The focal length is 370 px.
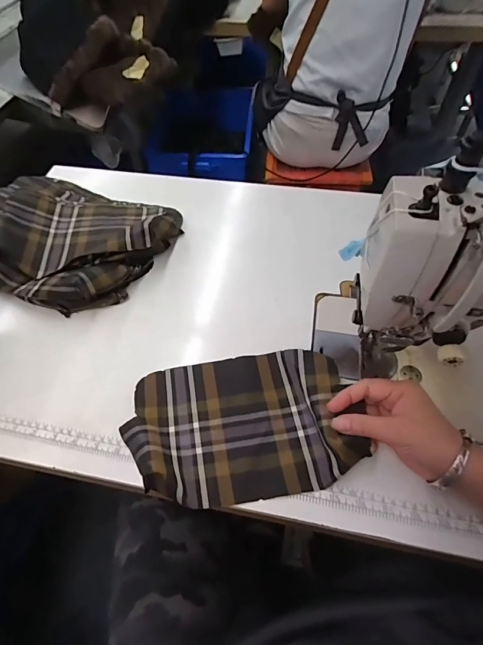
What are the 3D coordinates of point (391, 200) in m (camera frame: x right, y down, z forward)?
(0.113, -0.092, 0.291)

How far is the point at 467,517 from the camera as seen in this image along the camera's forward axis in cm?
35.5

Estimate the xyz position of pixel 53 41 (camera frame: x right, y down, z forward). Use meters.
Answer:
(-0.459, -0.683, 0.908)

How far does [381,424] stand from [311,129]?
0.944m

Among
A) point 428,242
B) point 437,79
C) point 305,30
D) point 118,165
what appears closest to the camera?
point 428,242

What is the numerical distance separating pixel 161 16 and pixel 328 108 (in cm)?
48.7

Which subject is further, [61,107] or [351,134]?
[351,134]

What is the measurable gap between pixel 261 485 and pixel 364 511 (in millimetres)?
101

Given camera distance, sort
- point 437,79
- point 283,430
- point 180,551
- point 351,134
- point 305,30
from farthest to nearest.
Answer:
point 437,79 > point 351,134 > point 305,30 > point 180,551 > point 283,430

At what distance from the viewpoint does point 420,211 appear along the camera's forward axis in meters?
0.273

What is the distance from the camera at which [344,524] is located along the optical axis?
34.9 cm

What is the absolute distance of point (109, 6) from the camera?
943 millimetres

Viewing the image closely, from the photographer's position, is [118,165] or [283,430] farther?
[118,165]

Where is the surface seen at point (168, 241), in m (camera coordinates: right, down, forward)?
(-0.112, -0.121, 0.558)

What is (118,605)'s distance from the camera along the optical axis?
1.412ft

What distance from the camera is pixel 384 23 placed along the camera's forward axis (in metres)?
0.873

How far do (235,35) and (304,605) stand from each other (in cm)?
139.7

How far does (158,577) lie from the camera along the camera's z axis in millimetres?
434

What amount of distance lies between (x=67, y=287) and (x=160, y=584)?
387 millimetres

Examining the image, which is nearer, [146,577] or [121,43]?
[146,577]

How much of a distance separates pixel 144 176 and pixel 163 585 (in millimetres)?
694

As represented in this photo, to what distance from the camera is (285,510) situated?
355 mm

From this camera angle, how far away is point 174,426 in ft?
1.326
